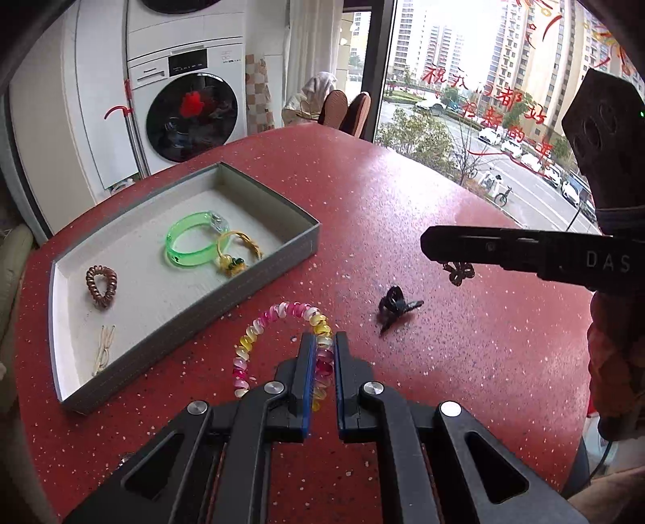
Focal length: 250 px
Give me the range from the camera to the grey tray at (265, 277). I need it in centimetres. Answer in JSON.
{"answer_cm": 16.1}

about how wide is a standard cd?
a standard cd is about 12 centimeters across.

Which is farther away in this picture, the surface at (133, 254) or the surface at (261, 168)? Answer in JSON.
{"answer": "surface at (261, 168)"}

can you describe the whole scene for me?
a black gripper reaches over a red speckled table with a colorful beaded bracelet between its jaws, next to a shallow tray holding a green bangle and other small accessories. a front-loading washer stands in the background on the left. on the right, a window with red writing on it looks out on a street with parked cars and tall buildings.

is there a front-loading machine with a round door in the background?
yes, there's a white one at the upper left.

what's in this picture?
a gripper is holding a beaded bracelet over a speckled red table, with a shallow tray of jewelry and hair accessories nearby.

